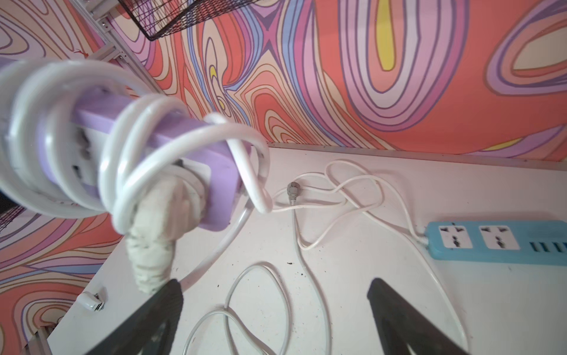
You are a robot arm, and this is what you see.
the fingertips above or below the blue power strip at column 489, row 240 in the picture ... Below
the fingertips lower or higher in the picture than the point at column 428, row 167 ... Lower
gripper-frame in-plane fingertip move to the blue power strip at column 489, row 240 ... Right by 32.3 cm, down by 12.5 cm
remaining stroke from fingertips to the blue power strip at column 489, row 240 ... 16.7 cm
